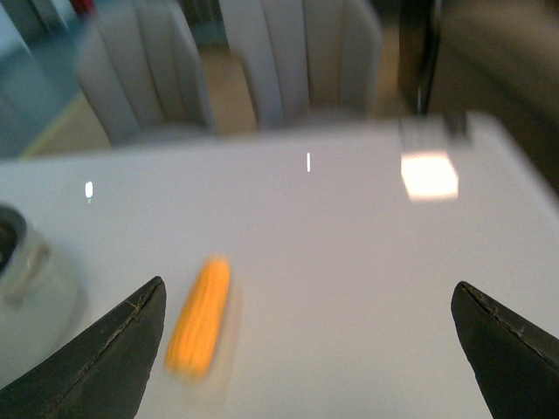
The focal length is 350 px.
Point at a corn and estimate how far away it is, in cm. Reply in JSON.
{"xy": [193, 340], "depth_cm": 36.9}
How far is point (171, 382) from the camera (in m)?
0.38
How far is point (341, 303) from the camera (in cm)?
43.5
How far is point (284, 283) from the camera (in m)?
0.46
